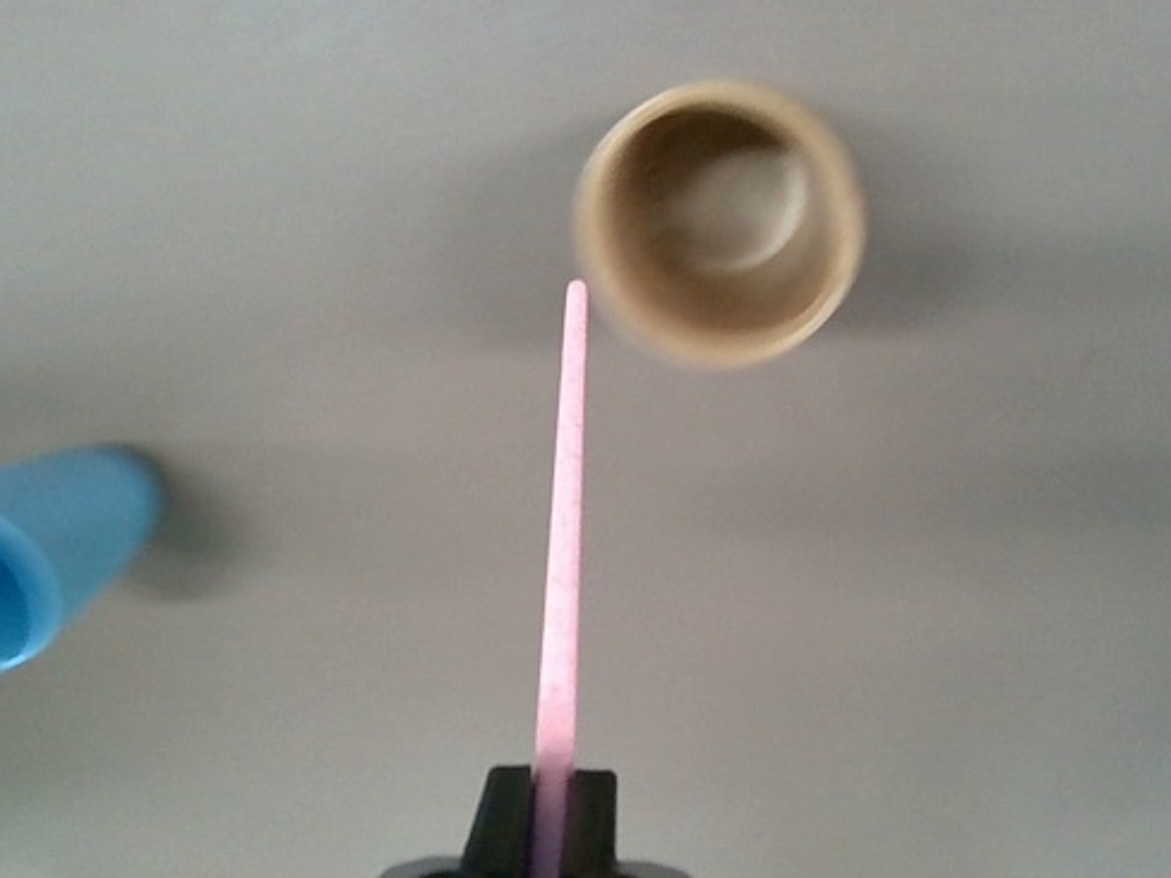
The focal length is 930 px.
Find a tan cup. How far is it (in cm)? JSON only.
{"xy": [721, 219], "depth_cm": 37.6}
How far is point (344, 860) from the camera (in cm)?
55.8
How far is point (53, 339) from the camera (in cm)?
44.1
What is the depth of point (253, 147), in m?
0.395
